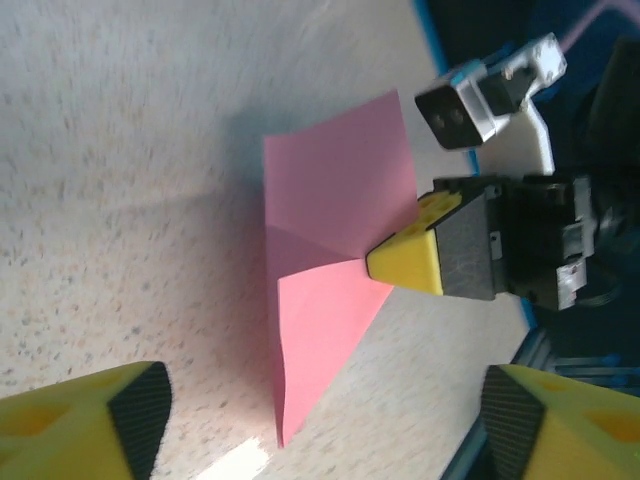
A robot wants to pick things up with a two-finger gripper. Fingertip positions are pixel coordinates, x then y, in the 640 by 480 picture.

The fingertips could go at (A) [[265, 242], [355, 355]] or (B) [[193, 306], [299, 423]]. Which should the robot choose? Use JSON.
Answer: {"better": "A", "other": "slips"}

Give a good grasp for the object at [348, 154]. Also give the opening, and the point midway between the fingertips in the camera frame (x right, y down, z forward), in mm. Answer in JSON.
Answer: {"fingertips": [[256, 274], [364, 293]], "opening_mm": 83, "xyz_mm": [-2, 26, 219]}

